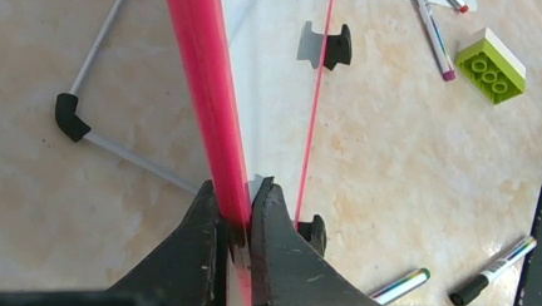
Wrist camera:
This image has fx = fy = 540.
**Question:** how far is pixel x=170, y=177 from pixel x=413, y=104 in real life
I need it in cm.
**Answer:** 25.2 centimeters.

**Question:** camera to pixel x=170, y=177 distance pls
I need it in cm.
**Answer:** 29.8 centimeters.

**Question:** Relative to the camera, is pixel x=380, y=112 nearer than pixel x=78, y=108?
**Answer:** No.

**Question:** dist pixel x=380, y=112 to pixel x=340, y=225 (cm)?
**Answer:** 11.3 centimeters.

